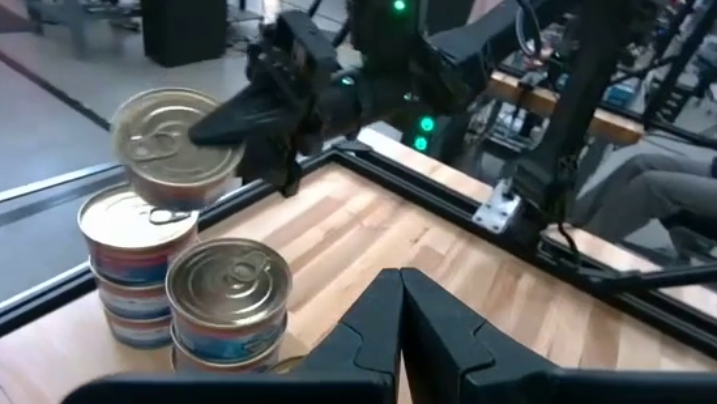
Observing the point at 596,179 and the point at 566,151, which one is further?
the point at 596,179

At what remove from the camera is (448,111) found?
41.3 cm

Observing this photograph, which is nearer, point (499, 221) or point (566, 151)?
point (566, 151)

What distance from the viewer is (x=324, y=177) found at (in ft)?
2.563

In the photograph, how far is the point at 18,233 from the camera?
171.8 centimetres

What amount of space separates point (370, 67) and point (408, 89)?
0.141 feet

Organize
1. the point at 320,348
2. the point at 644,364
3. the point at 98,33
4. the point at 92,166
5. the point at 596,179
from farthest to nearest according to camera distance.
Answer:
1. the point at 98,33
2. the point at 92,166
3. the point at 596,179
4. the point at 644,364
5. the point at 320,348

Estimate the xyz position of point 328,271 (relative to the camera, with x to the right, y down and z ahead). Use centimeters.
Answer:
(-4.1, 9.5, 57.9)

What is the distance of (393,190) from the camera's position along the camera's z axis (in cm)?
78.6

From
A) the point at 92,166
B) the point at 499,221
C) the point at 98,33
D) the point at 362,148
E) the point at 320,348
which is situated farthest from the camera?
the point at 98,33

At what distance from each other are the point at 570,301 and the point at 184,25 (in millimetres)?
3574

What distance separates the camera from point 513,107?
5.768 ft

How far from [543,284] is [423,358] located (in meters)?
0.642

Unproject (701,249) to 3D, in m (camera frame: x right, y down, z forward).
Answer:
(1.260, 0.172, 1.512)

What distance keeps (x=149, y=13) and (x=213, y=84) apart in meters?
0.699

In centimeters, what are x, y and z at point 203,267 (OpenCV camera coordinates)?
(-11.2, 4.7, 30.4)

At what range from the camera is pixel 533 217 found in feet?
2.205

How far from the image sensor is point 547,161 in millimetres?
596

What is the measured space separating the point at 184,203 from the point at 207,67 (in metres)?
3.658

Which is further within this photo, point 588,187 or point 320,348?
point 588,187

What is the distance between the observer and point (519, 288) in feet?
2.061

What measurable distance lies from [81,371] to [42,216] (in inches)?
71.94

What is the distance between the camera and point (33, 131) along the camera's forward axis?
2328 mm
